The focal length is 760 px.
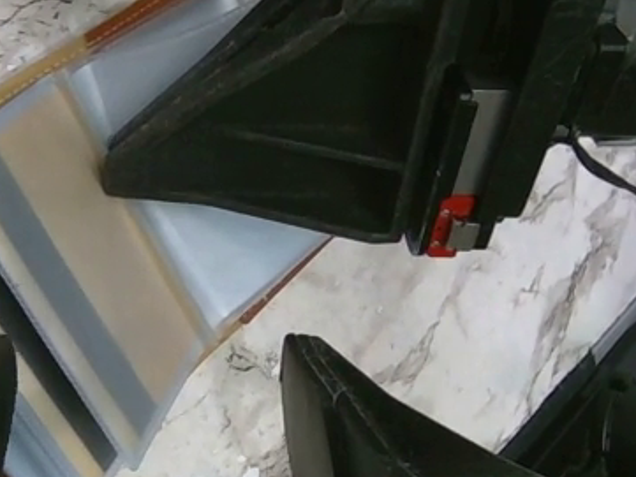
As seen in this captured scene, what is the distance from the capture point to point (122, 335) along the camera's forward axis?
207 mm

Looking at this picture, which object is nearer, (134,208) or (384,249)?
(134,208)

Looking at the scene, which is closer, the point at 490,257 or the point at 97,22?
the point at 97,22

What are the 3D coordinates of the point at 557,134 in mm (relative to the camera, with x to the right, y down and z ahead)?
(53, -23, 185)

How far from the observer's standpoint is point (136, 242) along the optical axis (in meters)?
0.215

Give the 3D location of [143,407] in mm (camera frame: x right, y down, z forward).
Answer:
(-50, 48, 213)

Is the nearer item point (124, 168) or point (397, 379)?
point (124, 168)

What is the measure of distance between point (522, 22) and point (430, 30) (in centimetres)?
1.8

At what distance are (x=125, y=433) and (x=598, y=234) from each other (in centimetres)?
33.2

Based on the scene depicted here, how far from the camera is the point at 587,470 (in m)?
0.429

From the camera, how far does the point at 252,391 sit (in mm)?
261

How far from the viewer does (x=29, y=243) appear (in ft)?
0.604

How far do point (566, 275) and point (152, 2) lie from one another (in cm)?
28.7

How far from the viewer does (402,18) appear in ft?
0.567

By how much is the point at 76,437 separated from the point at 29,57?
0.339ft

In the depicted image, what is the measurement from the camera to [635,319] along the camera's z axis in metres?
0.502

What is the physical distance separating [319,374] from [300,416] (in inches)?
0.50

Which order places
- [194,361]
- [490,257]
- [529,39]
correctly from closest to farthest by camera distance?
[529,39] → [194,361] → [490,257]

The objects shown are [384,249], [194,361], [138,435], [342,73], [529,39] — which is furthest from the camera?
[384,249]

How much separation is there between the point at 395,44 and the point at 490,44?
0.070 ft

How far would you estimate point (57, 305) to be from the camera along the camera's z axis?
0.190m

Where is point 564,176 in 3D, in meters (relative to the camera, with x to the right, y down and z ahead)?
(0.126, -0.032, 0.428)

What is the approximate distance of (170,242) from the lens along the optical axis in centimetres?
22.6
